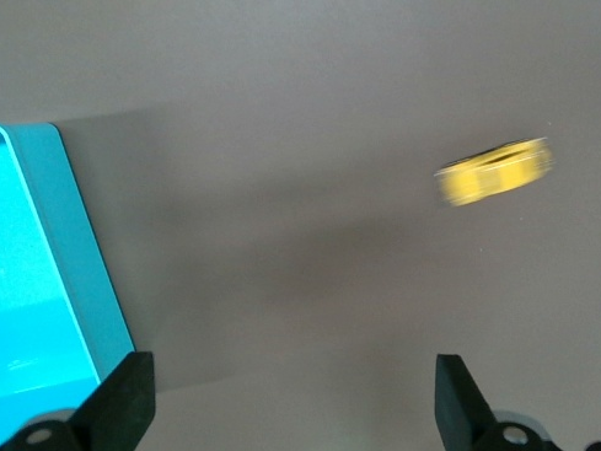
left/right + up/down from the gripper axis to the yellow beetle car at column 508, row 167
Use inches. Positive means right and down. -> [8.4, -1.8]
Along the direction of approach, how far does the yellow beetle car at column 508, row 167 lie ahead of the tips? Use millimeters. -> 378
